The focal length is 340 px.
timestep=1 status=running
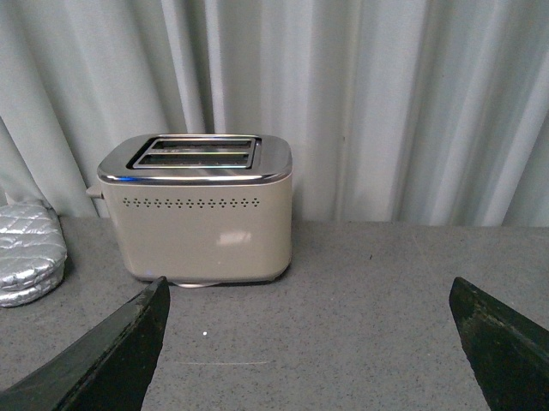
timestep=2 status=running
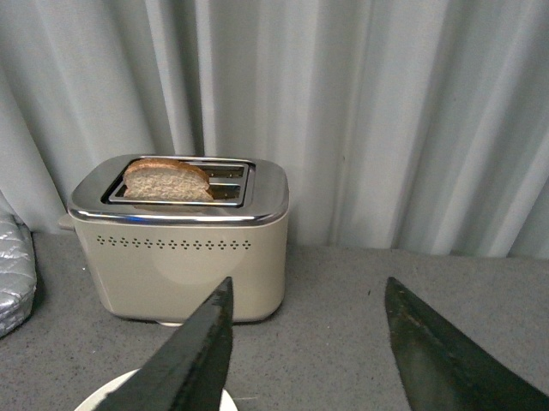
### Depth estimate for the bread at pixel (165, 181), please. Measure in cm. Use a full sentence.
Seen from the camera, the bread at pixel (165, 181) lies at a depth of 36.9 centimetres.

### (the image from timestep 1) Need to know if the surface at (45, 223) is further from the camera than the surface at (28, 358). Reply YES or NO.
YES

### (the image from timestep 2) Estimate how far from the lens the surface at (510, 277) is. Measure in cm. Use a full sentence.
The distance from the camera to the surface at (510, 277) comes out to 56.0 centimetres.

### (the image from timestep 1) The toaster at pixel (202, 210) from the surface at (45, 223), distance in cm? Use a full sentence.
The segment joining the toaster at pixel (202, 210) and the surface at (45, 223) has a length of 34.6 centimetres.

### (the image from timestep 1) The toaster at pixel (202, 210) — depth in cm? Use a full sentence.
From where the picture was taken, the toaster at pixel (202, 210) is about 42.1 centimetres away.

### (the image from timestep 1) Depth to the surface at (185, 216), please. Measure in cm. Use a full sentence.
The distance between the lens and the surface at (185, 216) is 42.6 centimetres.

